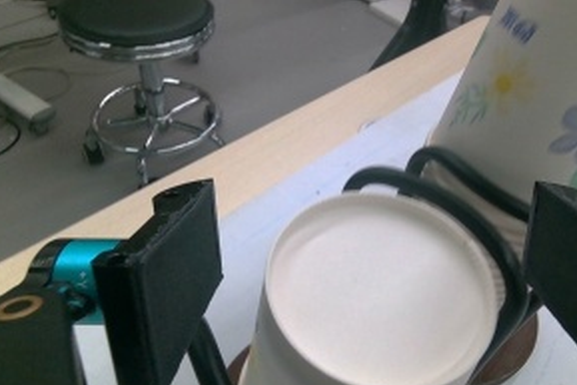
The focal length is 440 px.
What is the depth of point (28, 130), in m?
1.23
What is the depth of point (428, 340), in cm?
8.9
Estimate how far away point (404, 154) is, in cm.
35.3
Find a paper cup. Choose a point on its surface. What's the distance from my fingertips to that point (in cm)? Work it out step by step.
Where the fingertips would meet: pixel (370, 231), depth ~ 11.4 cm
Paper cup: pixel (378, 314), depth ~ 9.2 cm
Ahead = object depth - fingertip depth = 9.2 - 11.4 = -2.2 cm
Right of the fingertips ~ 0.0 cm
Down from the fingertips ~ 1.6 cm
Straight-line distance = sqrt(ahead**2 + right**2 + down**2) = sqrt((-2.2)**2 + 0.0**2 + 1.6**2) = 2.7 cm
